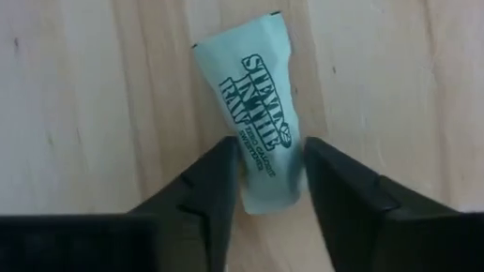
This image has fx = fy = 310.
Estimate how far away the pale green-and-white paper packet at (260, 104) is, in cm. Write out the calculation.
Physical size ≈ 6.2 cm
Opposite edges: (235, 27), (294, 204)
Size in the image = √((294 - 235)² + (204 - 27)²) = 187 px
Depth = focal length × physical size / size in the image = 310 × 6.2 / 187 = 10.3 cm
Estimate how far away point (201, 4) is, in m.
0.109
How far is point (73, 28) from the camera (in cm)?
10.7
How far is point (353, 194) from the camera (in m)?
0.073
